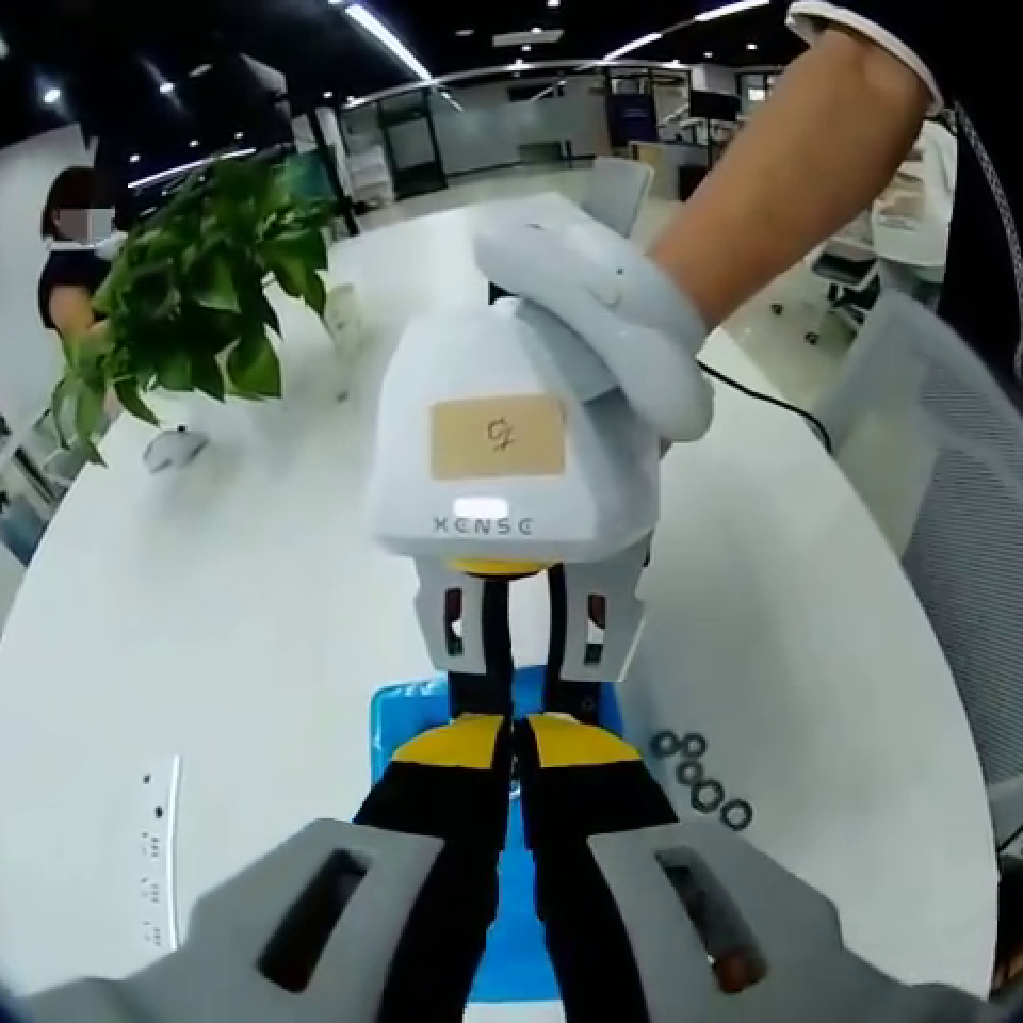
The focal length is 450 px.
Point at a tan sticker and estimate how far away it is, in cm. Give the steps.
Location: (510, 435)
Edges: (431, 440), (563, 434)
Size in pixels = sqrt((563 - 431)**2 + (440 - 434)**2) = 132 px
Actual size ~ 2.5 cm
Depth = focal length * actual size / size in pixels = 450 * 2.5 / 132 = 8.5 cm
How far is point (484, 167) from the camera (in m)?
4.849
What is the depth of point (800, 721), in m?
0.207
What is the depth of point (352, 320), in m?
0.600
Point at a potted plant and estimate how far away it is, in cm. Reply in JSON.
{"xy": [188, 314], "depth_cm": 32.1}
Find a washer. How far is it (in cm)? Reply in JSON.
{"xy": [708, 793], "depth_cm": 19.4}
